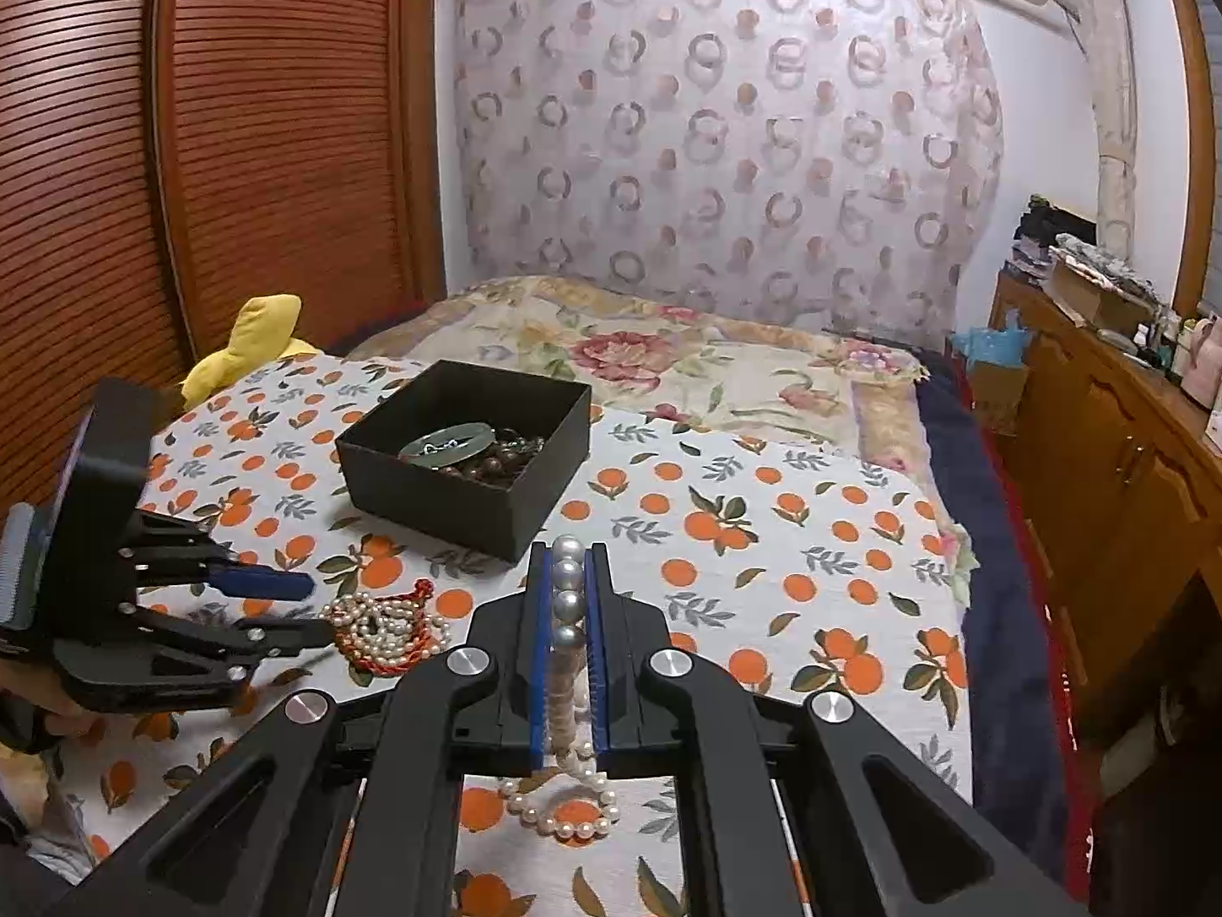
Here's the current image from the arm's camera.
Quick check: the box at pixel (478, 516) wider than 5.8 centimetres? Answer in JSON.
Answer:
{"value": true}
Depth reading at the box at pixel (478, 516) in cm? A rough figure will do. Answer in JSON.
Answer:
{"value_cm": 28}
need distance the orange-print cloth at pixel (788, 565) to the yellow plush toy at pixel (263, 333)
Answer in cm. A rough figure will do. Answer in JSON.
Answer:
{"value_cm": 73}
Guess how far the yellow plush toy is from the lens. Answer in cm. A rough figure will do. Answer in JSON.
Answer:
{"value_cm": 66}
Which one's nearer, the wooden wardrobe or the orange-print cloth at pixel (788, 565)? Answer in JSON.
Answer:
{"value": "orange-print cloth"}
